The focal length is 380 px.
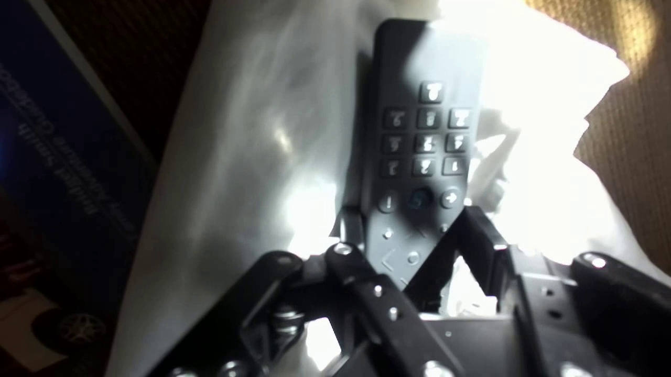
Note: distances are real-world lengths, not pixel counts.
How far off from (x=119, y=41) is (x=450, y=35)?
12.1 centimetres

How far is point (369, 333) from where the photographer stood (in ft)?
0.282

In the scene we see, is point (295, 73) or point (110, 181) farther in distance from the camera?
point (110, 181)

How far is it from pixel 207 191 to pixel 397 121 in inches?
2.80

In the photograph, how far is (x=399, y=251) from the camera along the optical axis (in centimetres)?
15.7

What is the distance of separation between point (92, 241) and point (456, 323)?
149 mm

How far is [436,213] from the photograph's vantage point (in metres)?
0.155

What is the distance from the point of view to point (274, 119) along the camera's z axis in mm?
131

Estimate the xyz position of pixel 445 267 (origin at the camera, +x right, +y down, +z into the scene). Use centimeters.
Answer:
(4.6, 3.3, 16.3)

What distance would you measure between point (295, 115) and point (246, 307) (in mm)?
67

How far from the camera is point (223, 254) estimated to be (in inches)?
5.34

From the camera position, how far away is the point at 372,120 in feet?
0.466

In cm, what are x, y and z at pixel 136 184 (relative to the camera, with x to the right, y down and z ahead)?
(-8.2, -0.3, 15.7)

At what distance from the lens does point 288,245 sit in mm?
147

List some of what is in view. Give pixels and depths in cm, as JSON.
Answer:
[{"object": "remote", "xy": [427, 131], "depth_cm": 14.5}, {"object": "white bag", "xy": [273, 104], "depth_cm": 12.9}, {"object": "dark blue book", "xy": [62, 131], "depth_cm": 14.5}]

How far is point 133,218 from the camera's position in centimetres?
16.2

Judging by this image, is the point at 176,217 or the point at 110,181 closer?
the point at 176,217
